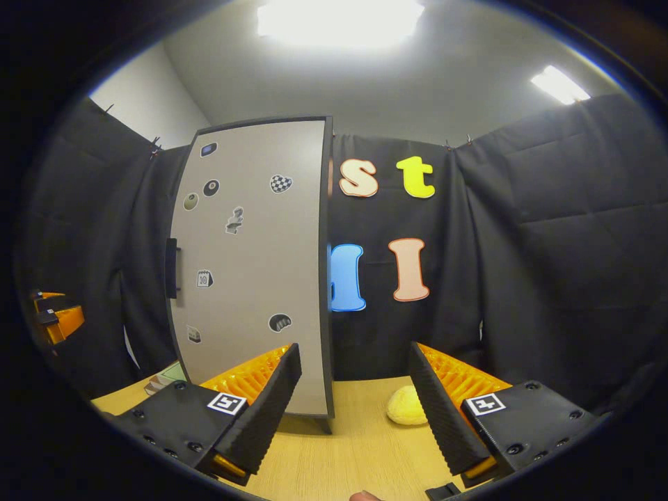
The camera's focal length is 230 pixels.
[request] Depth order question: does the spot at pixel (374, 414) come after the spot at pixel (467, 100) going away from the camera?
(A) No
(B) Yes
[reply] (A)
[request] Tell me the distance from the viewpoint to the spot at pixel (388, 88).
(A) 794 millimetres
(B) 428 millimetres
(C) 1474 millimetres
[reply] (C)
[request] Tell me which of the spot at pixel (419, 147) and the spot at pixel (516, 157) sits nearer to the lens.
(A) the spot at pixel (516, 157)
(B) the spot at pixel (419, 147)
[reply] (A)
